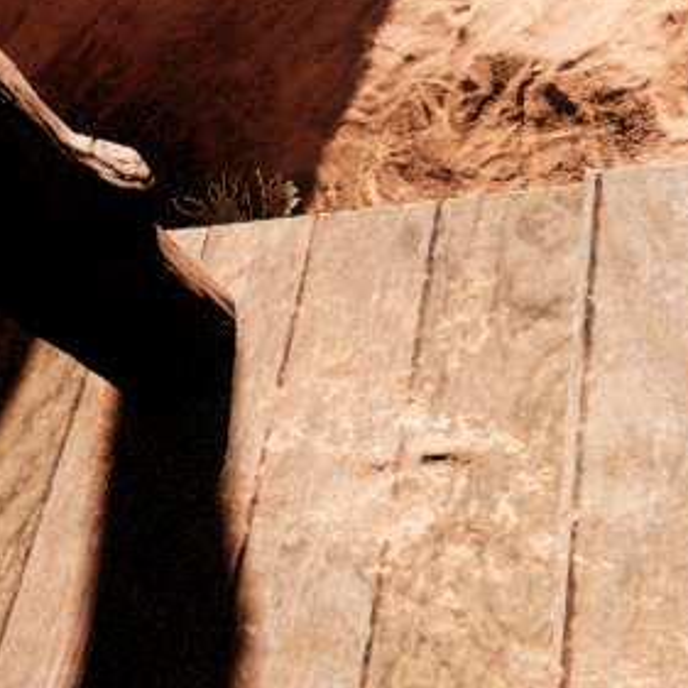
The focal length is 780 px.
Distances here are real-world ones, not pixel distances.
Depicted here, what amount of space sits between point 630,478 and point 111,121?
3.26 meters

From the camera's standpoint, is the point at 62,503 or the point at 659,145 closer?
the point at 62,503

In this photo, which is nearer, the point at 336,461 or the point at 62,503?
the point at 336,461

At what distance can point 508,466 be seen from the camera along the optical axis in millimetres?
1196

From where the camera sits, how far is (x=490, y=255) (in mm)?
1380

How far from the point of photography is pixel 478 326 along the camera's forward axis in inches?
52.2

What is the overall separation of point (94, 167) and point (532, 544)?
2.73ft

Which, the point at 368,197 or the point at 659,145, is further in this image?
the point at 368,197

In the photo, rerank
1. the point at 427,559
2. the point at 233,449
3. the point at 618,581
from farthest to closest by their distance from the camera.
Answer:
the point at 233,449 → the point at 427,559 → the point at 618,581

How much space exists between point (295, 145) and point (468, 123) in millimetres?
689

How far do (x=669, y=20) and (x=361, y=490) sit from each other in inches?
84.0

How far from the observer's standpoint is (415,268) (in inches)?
56.2

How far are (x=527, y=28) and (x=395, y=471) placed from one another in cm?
217

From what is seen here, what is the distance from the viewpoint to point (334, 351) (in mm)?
1409

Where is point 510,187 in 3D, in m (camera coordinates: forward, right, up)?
(2.61, 0.52, 0.49)

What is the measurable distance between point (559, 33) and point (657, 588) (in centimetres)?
232

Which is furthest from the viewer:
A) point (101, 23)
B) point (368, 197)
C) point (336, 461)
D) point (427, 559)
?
point (101, 23)

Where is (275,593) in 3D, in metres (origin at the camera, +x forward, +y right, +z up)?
(1.23, -0.11, -0.40)

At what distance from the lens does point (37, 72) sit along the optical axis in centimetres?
420

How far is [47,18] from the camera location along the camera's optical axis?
4411mm

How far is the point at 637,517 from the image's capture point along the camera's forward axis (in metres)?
1.10

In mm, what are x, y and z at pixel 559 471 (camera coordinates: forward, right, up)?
(1166, 304, -187)

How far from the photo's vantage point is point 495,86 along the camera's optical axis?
2873 mm
